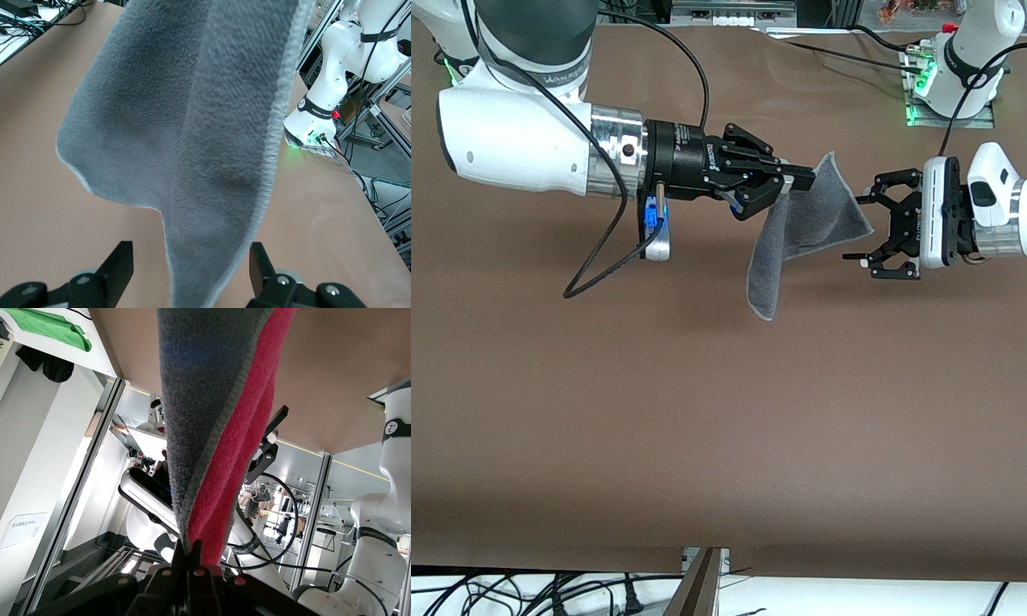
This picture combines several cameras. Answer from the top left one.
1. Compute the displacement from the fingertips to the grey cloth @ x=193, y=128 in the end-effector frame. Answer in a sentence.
To bring the fingertips to the grey cloth @ x=193, y=128, the gripper must move 0.4 cm to the right, 7.9 cm up and 4.6 cm back.
